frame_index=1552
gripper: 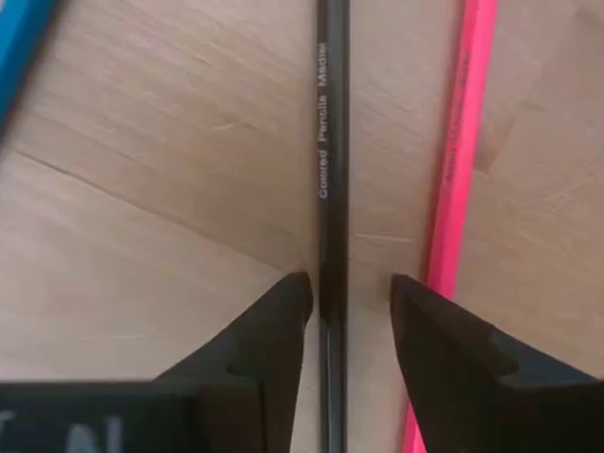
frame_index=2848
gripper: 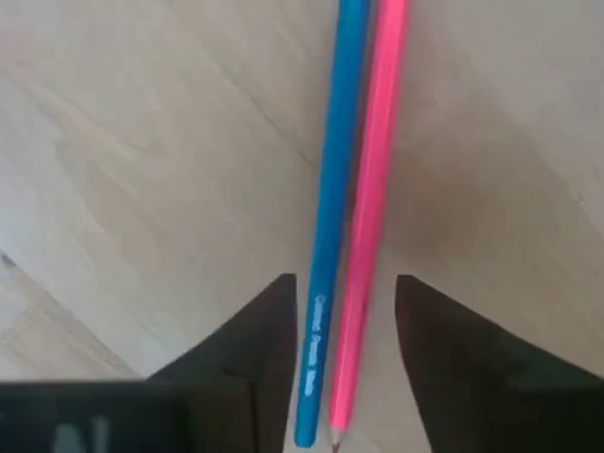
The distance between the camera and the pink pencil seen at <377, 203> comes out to 10 centimeters.
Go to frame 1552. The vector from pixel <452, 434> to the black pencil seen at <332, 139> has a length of 6 centimeters.
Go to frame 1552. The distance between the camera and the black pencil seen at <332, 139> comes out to 9 centimeters.
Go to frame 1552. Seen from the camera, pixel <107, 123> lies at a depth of 9 centimeters.
